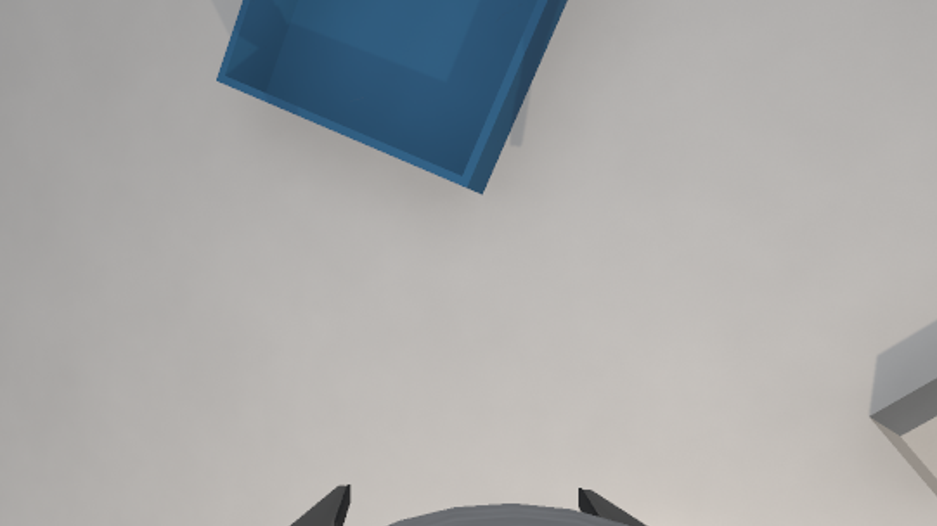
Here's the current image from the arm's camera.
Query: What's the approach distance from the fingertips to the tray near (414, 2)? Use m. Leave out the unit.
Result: 0.100
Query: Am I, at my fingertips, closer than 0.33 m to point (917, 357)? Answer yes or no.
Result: Yes.
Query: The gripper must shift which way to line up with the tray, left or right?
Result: left
